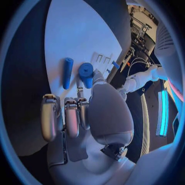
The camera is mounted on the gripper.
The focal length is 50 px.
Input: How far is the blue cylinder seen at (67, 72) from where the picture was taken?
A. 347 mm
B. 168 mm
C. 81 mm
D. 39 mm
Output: C. 81 mm
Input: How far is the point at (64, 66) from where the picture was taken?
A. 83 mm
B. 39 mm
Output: A. 83 mm
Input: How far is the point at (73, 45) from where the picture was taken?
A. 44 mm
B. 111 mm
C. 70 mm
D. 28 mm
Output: C. 70 mm
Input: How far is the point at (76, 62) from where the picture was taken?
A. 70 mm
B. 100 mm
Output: B. 100 mm
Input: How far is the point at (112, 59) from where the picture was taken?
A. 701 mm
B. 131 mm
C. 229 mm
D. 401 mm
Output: C. 229 mm
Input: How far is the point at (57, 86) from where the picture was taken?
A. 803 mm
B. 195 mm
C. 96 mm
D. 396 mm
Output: C. 96 mm
